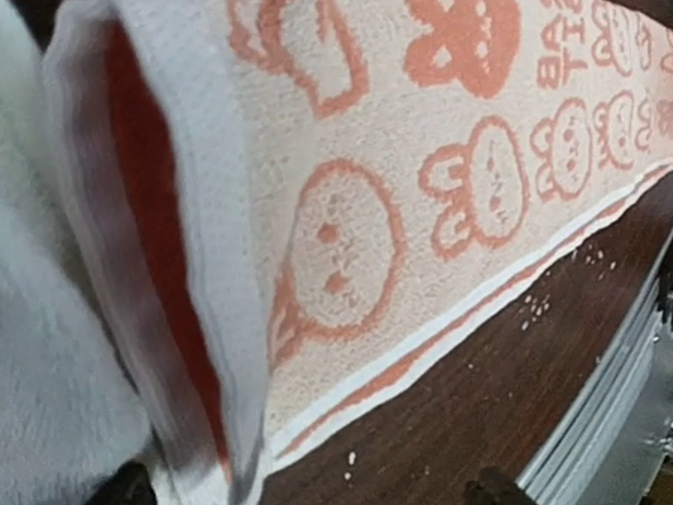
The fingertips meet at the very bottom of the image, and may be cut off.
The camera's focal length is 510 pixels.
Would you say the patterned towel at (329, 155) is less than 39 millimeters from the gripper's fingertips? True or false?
false

